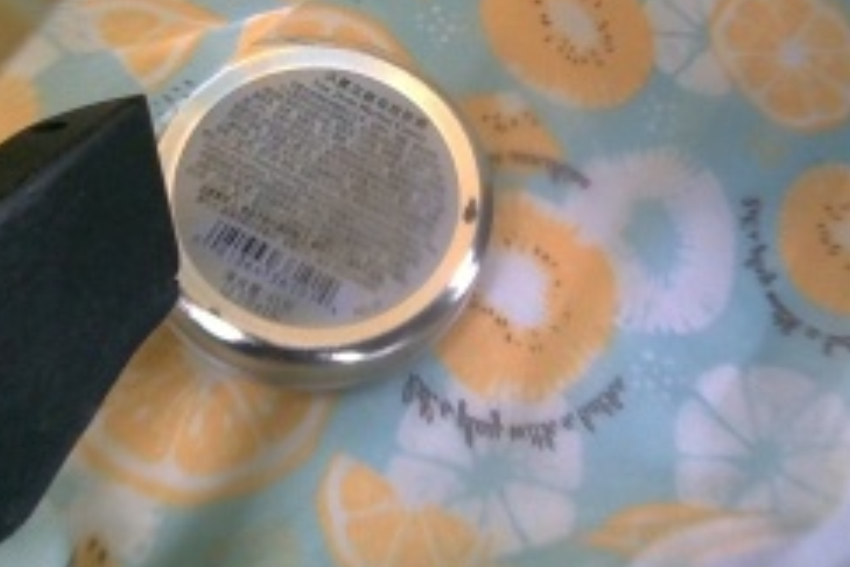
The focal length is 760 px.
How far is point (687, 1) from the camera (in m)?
0.21
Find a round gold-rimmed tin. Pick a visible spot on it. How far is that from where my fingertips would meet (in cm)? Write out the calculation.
Where the fingertips would meet: pixel (526, 163), depth: about 10.8 cm
Round gold-rimmed tin: pixel (327, 173), depth: about 14.6 cm
Ahead = object depth - fingertip depth = 14.6 - 10.8 = 3.8 cm
Right of the fingertips: about -3.6 cm
Down from the fingertips: about 0.0 cm
Distance = sqrt(ahead^2 + right^2 + down^2) = sqrt(3.8^2 + (-3.6)^2 + 0.0^2) = 5.2 cm
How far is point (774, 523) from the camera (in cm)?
16.3
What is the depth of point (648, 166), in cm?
18.8
